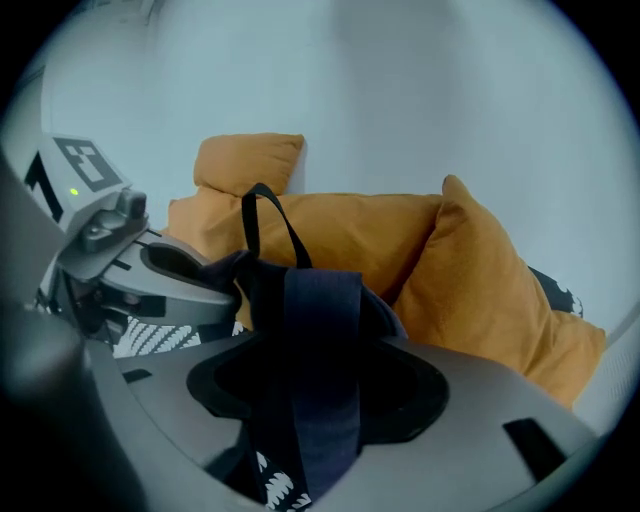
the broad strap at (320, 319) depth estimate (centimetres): 7.8
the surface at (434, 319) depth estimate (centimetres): 9.8
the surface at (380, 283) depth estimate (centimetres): 16.0
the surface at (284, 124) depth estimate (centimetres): 27.3
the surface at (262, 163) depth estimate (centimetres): 26.7
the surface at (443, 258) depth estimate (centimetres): 10.6
